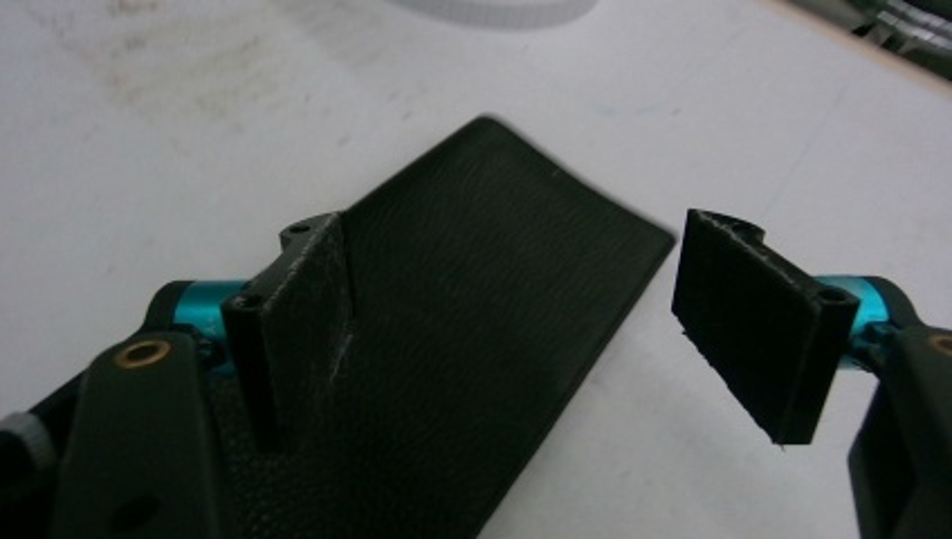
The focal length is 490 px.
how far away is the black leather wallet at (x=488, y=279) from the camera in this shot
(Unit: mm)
162 mm
